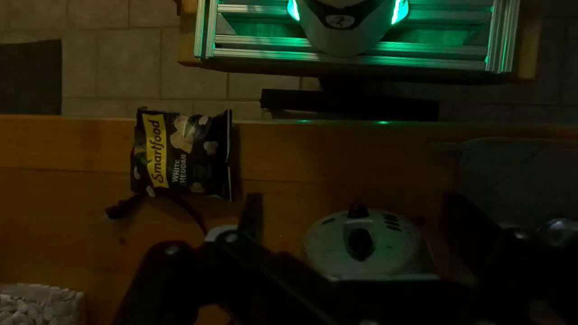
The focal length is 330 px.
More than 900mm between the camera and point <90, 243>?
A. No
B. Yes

A. No

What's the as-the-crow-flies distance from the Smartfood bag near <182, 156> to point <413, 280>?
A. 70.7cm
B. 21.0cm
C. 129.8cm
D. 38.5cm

D. 38.5cm

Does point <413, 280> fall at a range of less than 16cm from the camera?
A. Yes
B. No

A. Yes

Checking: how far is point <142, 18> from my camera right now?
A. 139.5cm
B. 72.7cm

A. 139.5cm

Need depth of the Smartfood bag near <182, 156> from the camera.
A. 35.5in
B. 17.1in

B. 17.1in

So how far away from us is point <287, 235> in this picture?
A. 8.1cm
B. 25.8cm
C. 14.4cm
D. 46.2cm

D. 46.2cm

